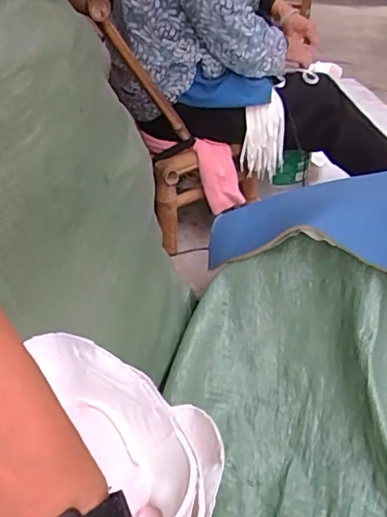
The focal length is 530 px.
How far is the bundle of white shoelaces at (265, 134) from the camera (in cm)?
123.7
